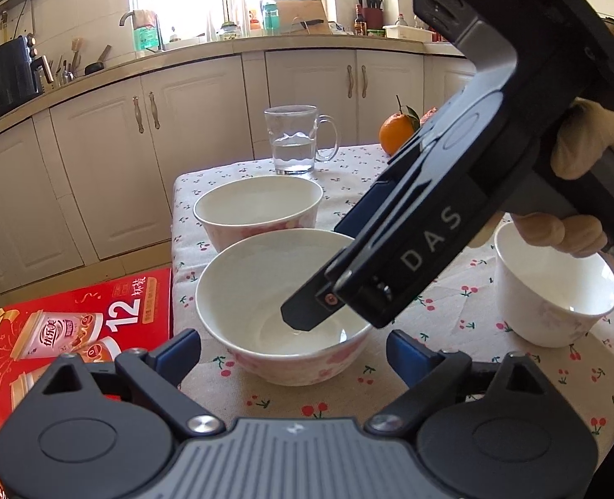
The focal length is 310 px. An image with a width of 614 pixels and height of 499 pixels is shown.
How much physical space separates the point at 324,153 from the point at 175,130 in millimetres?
737

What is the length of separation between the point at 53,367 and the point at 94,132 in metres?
1.162

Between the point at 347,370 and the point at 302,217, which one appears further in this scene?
the point at 302,217

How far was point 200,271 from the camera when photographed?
0.873ft

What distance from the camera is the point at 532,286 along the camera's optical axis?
8.50 inches

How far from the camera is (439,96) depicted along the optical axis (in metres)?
1.216

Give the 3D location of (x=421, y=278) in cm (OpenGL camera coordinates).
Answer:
(2.9, -0.7, -7.4)

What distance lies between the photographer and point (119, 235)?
1.112m

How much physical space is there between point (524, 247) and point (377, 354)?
6.51 inches

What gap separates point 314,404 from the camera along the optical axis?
0.158m

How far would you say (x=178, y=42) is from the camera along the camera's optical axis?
1.204 meters

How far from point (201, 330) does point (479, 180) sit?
7.79 inches

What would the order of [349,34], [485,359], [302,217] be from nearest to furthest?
1. [485,359]
2. [302,217]
3. [349,34]

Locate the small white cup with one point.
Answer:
[553,296]

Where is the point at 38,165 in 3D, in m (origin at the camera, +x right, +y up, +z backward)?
(-1.018, 0.332, -0.820)

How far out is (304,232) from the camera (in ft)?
0.702

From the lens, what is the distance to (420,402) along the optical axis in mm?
66

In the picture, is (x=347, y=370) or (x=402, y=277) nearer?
(x=402, y=277)
